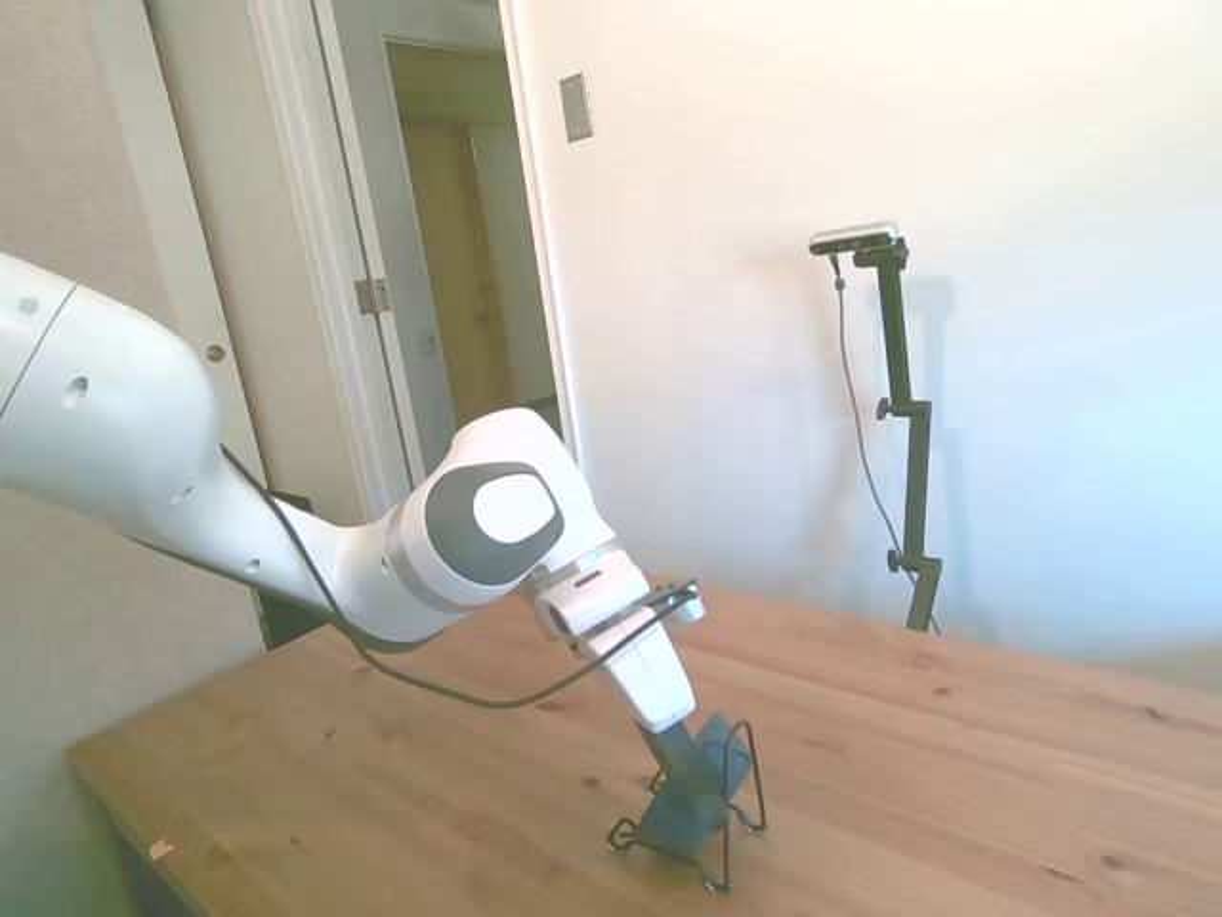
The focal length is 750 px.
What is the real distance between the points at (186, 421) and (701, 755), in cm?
39.6
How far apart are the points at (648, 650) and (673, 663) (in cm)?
1.8
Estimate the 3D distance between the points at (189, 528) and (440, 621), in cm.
16.9
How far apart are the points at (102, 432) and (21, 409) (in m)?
0.032
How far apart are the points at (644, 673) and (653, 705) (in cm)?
2.1
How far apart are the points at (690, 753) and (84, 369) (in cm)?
43.5
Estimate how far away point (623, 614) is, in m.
0.514
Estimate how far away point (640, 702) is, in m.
0.484
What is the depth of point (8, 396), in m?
0.340
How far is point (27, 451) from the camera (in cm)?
34.9
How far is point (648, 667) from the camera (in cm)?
49.0
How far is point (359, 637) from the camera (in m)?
0.548
